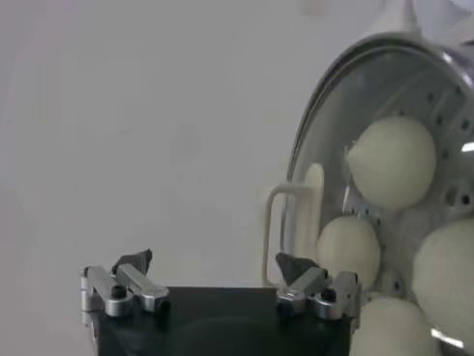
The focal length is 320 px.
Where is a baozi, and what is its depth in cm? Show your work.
Pixel: (391, 161)
Endpoints: (378, 120), (410, 205)
Size in pixels = √((410 - 378)² + (205 - 120)²) = 91 px
Actual size ≈ 7.7 cm
Distance from the camera = focal length · actual size / size in pixels = 320 · 7.7 / 91 = 27.1 cm
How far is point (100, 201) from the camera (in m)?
0.556
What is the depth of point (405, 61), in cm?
25.4
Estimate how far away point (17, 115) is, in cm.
54.8
